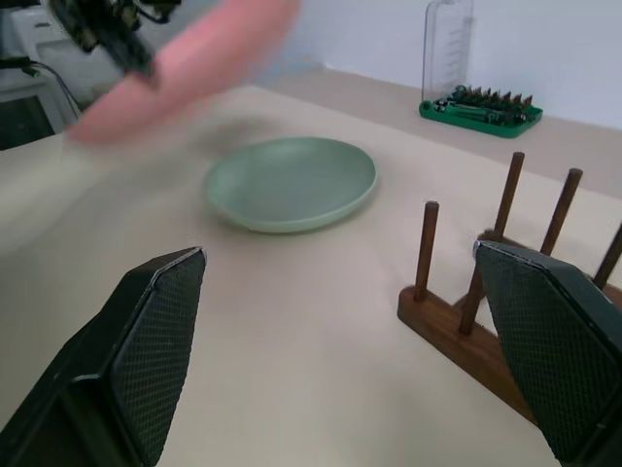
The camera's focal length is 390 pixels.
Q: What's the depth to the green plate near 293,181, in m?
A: 0.448 m
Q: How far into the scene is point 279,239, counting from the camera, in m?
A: 0.363 m
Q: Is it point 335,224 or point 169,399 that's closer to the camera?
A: Point 169,399
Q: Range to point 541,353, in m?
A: 0.073 m
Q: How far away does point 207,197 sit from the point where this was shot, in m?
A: 0.402 m
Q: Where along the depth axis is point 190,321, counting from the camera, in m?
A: 0.087 m
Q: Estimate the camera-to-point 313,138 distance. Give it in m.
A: 0.482 m
